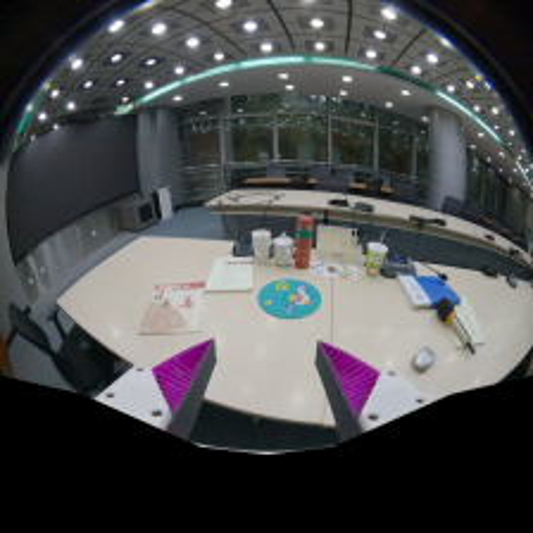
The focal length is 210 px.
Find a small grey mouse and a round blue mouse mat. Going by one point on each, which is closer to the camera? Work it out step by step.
Small grey mouse: at (424, 360), depth ≈ 39.3 cm
Round blue mouse mat: at (289, 298), depth ≈ 71.6 cm
Comparison: 39.3 < 71.6
Closer: small grey mouse
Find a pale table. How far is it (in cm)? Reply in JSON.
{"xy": [262, 346], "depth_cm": 54.0}
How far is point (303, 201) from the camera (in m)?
2.098
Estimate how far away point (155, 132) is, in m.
3.629
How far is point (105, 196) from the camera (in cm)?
305.9
